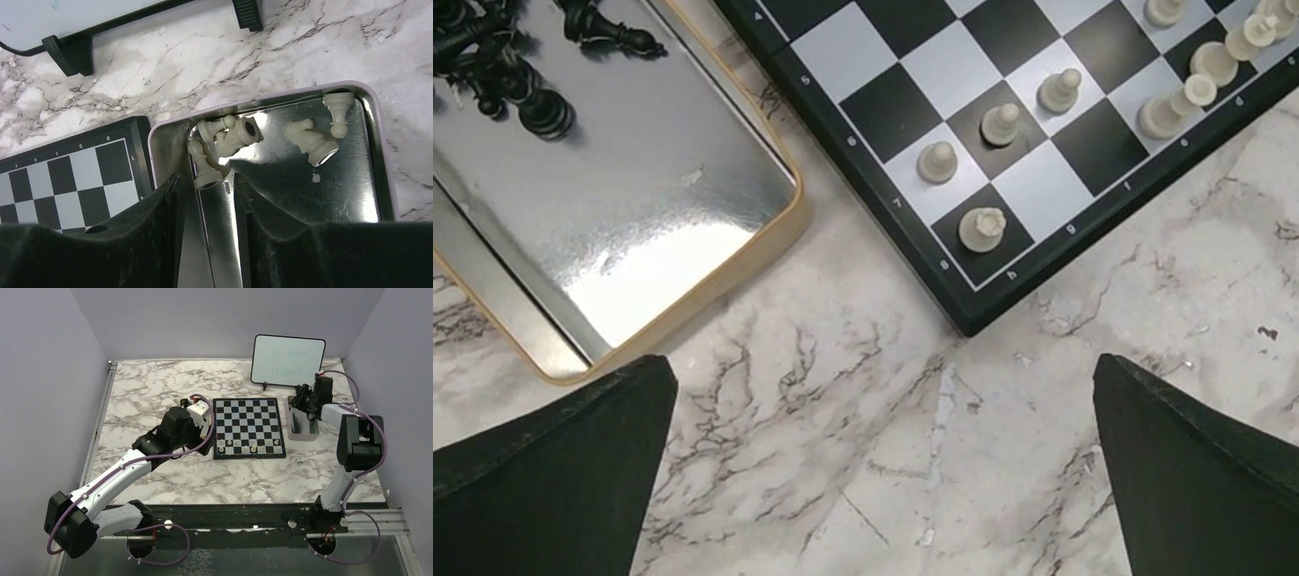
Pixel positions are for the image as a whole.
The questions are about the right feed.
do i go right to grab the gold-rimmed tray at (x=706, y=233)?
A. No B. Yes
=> A
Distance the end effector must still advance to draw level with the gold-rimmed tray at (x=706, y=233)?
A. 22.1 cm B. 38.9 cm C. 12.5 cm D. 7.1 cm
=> C
